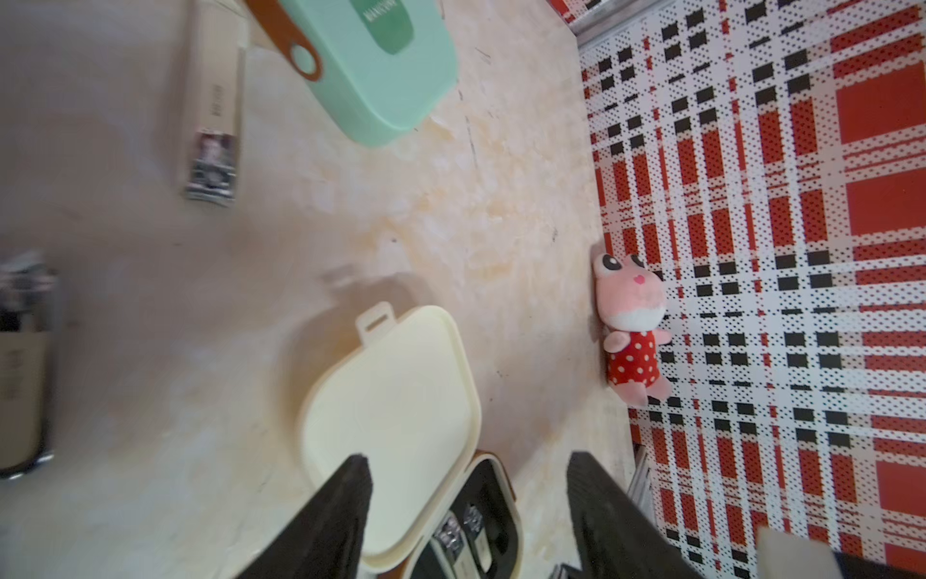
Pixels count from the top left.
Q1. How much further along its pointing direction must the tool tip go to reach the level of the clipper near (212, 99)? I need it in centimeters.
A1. Roughly 8.8 cm

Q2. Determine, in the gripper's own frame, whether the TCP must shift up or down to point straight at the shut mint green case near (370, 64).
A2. Up

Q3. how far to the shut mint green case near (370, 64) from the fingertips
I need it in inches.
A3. Roughly 7.1 in

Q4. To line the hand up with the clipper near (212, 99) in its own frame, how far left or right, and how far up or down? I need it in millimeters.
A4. Left by 104 mm / up by 92 mm

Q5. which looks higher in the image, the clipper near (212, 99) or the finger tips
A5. The clipper near (212, 99)

